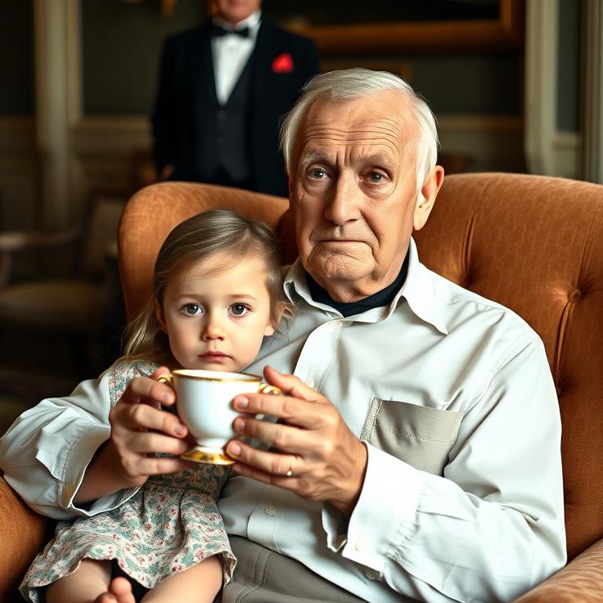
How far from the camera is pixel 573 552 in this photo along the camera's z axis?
1.57m

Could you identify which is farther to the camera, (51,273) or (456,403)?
(51,273)

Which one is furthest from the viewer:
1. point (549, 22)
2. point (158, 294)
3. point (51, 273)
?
point (51, 273)

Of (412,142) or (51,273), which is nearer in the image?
(412,142)

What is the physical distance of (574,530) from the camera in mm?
1566

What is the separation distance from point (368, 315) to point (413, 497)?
0.35m

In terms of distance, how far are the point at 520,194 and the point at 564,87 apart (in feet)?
9.45

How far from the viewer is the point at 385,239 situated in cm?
152

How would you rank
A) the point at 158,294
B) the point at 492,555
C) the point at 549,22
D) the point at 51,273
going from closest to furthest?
1. the point at 492,555
2. the point at 158,294
3. the point at 549,22
4. the point at 51,273

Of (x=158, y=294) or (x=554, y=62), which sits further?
(x=554, y=62)

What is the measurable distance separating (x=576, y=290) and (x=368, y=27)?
11.4 ft

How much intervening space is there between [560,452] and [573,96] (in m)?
3.30

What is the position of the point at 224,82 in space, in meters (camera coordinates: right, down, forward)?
(-0.31, -0.88, 4.17)

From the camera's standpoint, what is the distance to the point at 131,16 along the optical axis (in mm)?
5731

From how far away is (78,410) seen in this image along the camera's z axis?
62.4 inches

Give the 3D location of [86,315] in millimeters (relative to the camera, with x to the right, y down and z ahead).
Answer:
(-951, 61, 4600)

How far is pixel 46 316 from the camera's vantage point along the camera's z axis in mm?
4693

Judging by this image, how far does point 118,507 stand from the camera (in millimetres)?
1519

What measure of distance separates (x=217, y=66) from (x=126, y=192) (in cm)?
126

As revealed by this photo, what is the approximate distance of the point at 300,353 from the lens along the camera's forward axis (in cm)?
159

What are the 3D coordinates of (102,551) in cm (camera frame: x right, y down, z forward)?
(-27, 33, 141)

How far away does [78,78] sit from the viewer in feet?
19.5

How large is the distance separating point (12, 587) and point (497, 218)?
3.19ft
